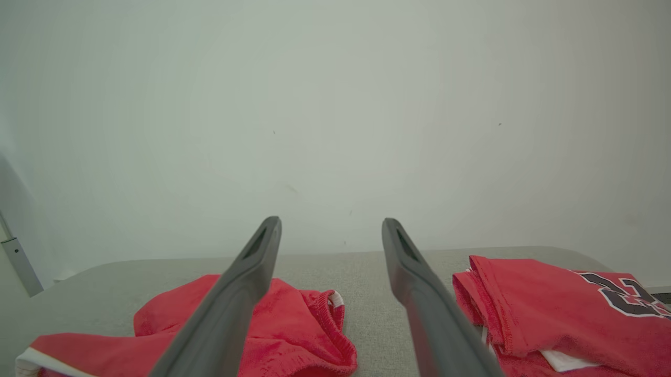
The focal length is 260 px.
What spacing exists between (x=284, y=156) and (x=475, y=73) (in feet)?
1.628

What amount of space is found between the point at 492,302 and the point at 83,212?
1201 millimetres

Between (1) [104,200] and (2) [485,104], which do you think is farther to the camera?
(1) [104,200]

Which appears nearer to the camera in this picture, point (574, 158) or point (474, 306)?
point (474, 306)

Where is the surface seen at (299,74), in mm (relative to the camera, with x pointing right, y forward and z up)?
(-85, 621, 282)

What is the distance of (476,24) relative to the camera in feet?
1.747

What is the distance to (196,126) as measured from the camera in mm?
702

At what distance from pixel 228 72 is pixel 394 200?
1.771 feet

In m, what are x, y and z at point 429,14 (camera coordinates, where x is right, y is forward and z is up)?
(0.208, 0.541, 0.380)

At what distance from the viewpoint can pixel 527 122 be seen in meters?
0.568

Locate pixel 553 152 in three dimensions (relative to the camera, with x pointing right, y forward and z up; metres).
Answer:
(0.509, 0.576, 0.087)

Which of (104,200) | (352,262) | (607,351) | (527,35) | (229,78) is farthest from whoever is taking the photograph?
(104,200)

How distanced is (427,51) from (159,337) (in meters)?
0.667

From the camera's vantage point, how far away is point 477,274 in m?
0.284

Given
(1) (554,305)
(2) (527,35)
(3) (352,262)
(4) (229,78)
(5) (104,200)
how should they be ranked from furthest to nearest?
(5) (104,200) > (4) (229,78) > (2) (527,35) > (3) (352,262) > (1) (554,305)

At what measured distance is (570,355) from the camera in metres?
0.204

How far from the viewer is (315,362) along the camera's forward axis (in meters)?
0.187

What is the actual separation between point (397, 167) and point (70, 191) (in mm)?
1086

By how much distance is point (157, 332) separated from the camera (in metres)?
0.257

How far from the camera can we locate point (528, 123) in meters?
0.568

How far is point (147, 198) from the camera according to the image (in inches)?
31.38

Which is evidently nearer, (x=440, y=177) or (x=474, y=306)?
(x=474, y=306)

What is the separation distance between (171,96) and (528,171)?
93.7cm
